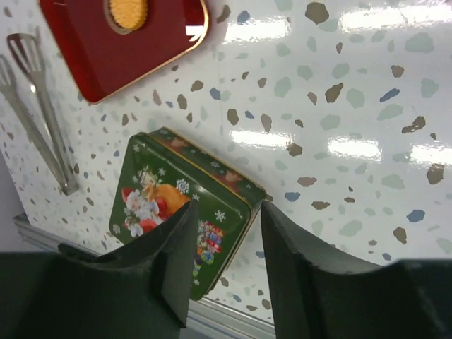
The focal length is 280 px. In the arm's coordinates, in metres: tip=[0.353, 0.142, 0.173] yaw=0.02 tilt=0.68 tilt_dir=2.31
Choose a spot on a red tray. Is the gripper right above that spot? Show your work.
Red tray: at (106, 60)
Where the gripper would land: (306, 138)
Error right in the image ≈ -0.277 m
Error up in the image ≈ 0.077 m
Image right, in the arm's axes = (cos(yaw), sin(yaw)) = (cos(0.02), sin(0.02)) = (1.000, 0.020)
Image up, in the arm's axes = (-sin(yaw), cos(yaw)) = (-0.020, 1.000)
Move = error right × image right + error up × image up = -0.277 × (1.000, 0.020) + 0.077 × (-0.020, 1.000) = (-0.279, 0.071) m
Goal = tip + move = (0.353, 0.142) + (-0.279, 0.071) = (0.074, 0.213) m
Length of the move = √((-0.279)² + 0.071²) = 0.288 m
Lined up (within 0.02 m)? 0.288 ≥ 0.02, so no
